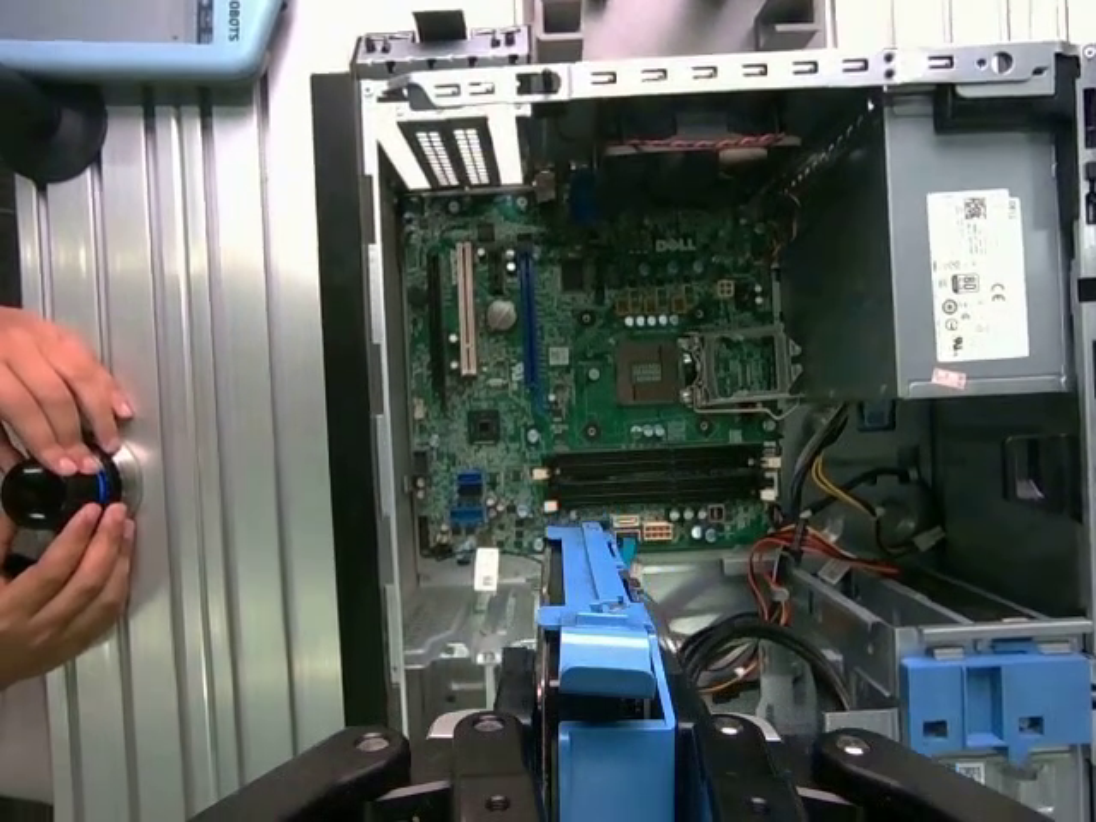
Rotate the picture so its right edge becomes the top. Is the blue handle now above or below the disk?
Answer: above
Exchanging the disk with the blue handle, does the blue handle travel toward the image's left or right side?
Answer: left
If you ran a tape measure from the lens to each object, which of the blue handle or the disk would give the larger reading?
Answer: the blue handle
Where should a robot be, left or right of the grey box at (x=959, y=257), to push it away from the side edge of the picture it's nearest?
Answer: right
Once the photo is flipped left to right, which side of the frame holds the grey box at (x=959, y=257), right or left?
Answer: left
